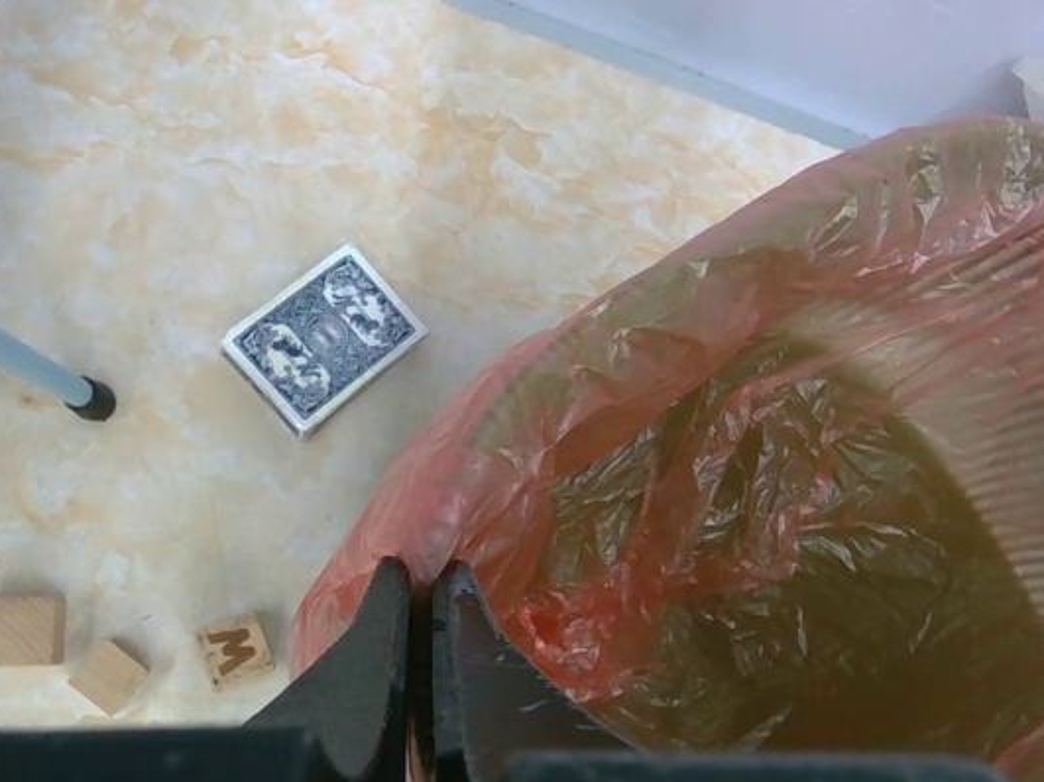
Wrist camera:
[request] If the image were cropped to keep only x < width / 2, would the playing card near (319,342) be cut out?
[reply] no
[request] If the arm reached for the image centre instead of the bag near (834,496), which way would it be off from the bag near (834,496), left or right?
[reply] left
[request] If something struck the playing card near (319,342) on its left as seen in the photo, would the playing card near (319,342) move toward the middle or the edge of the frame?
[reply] the middle
